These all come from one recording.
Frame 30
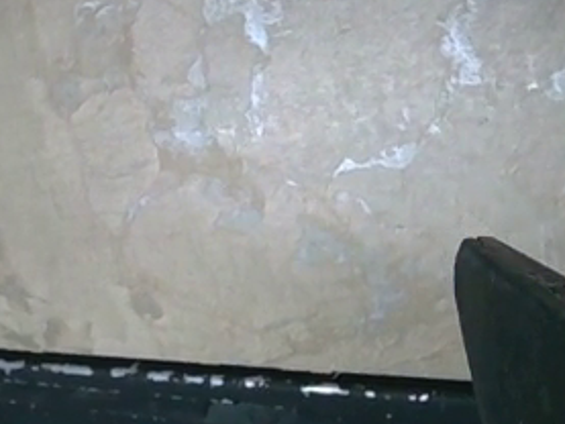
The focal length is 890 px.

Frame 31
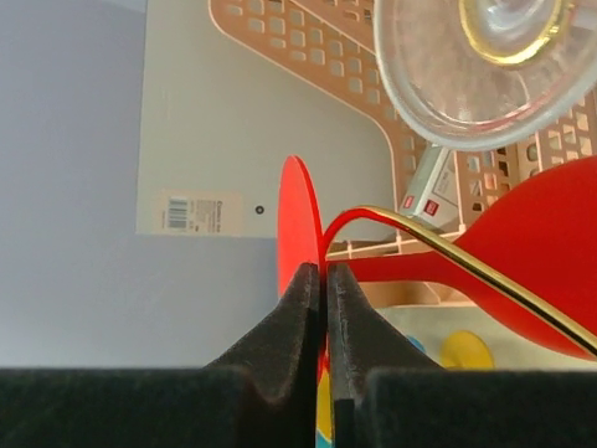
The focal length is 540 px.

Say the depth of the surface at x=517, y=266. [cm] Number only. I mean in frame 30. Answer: 13.1
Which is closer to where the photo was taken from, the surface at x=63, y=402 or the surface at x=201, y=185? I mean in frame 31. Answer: surface at x=63, y=402
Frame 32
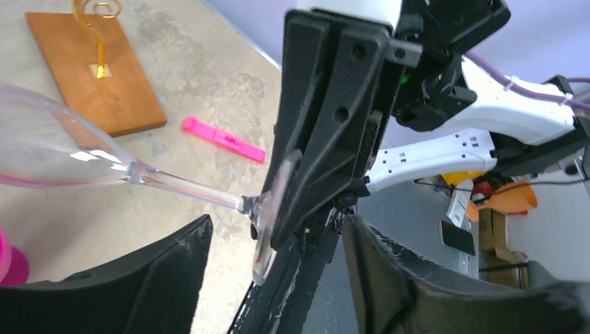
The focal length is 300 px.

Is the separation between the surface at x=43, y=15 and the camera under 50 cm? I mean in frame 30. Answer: yes
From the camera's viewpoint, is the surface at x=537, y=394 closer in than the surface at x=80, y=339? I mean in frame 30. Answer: yes
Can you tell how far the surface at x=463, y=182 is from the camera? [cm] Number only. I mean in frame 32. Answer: 88.2
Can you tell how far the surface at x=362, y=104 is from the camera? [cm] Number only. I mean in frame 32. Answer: 16.4
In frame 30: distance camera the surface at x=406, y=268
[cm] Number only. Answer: 25.2
